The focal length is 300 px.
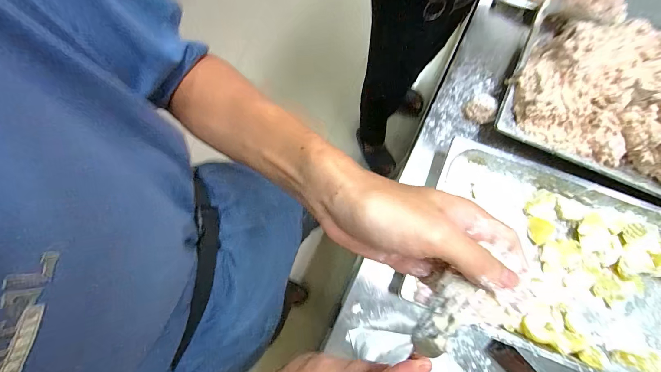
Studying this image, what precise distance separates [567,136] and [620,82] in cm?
11.8

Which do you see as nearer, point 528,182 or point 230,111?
point 230,111

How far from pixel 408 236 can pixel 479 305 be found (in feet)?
0.25

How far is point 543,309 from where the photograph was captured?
0.57m

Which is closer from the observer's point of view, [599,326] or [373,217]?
[373,217]

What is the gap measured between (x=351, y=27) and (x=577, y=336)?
0.95 meters

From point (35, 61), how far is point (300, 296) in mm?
1375

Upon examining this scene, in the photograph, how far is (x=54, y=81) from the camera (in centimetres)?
18.6

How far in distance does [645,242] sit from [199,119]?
0.79 m

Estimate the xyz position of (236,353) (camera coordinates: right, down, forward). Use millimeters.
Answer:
(-137, 243, 441)

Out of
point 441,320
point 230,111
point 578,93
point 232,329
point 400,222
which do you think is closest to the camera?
point 400,222

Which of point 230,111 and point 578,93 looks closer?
point 230,111

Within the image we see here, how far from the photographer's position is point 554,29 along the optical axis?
0.69 m

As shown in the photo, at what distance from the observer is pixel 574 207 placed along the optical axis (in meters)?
0.62

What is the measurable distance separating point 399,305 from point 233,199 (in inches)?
14.29

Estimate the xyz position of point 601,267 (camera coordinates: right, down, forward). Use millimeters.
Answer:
(515, 154, 577)

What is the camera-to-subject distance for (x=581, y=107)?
567mm

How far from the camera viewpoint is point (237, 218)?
42.4 centimetres

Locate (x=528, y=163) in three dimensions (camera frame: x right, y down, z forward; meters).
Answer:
(0.381, -0.044, 0.583)

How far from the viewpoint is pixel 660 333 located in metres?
0.58

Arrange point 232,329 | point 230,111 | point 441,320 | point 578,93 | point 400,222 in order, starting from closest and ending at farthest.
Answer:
point 400,222 → point 441,320 → point 230,111 → point 232,329 → point 578,93

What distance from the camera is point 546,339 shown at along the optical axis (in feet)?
1.79

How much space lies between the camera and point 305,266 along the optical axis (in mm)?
1504
